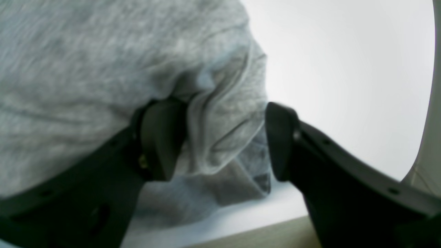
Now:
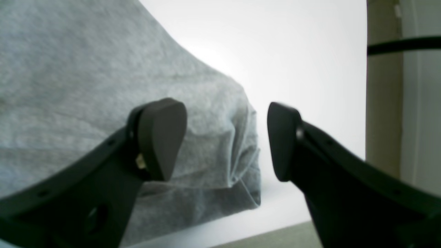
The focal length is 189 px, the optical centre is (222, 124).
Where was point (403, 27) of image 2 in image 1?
out of view
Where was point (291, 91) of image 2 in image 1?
[340, 27]
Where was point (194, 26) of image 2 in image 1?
out of view
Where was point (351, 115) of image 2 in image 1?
[420, 73]
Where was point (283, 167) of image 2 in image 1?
on the gripper
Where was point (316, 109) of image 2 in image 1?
[373, 60]
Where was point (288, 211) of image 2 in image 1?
hidden
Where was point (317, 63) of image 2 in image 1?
out of view
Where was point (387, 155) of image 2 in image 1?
hidden
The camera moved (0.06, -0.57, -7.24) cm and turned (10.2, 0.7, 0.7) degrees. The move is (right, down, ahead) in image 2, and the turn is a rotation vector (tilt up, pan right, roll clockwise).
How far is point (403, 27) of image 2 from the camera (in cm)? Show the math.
In image 1: out of view, so can't triangulate
Depth ≈ 104.4 cm
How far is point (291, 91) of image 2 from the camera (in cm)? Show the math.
In image 1: (340, 27)
Lens distortion: small
With the camera's turn undone = (340, 27) rotated by (-10.2, -0.7, -0.7) degrees = (328, 66)
Disparity in x = 328 − 291 = 37 px
Pixels from centre = 328 − 222 = 106 px
Depth = (focal length × move right − pixels from centre × move ahead) ÷ disparity = (189 × 0.06 − 106 × (-7.24)) ÷ 37 = (11.34 − (-767.44)) ÷ 37 = 778.78 ÷ 37 = 21.0 cm
